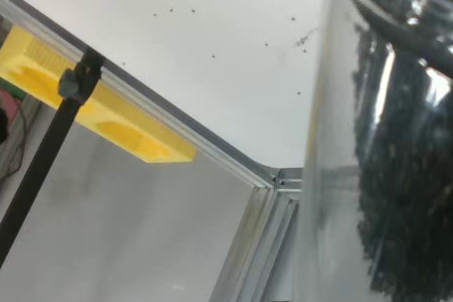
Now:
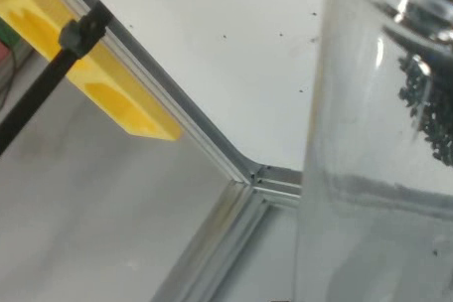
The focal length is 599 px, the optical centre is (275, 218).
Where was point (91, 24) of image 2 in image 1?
[86, 69]
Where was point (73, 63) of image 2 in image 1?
[77, 108]
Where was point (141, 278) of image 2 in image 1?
[188, 299]
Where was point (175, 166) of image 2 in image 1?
[198, 183]
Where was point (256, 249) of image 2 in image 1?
[292, 250]
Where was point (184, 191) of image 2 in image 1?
[211, 205]
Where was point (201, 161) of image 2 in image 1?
[222, 173]
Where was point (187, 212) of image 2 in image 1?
[218, 225]
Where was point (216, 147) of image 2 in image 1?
[232, 159]
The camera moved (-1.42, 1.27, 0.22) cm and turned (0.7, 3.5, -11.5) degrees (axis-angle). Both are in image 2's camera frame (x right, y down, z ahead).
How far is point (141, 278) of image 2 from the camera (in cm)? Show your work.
Same point in image 1: (188, 299)
Lens distortion: small
Without the rotation = (188, 299) rotated by (-0.7, -3.5, 11.5) degrees = (135, 284)
Parallax in x = 135 - 141 = -6 px, too small to triangulate
Depth by eye: about 115.7 cm
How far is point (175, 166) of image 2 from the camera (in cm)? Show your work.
Same point in image 1: (198, 183)
Lens distortion: small
Without the rotation = (198, 183) rotated by (-0.7, -3.5, 11.5) degrees = (169, 172)
Parallax in x = 169 - 175 = -6 px, too small to triangulate
Depth by eye: about 130.4 cm
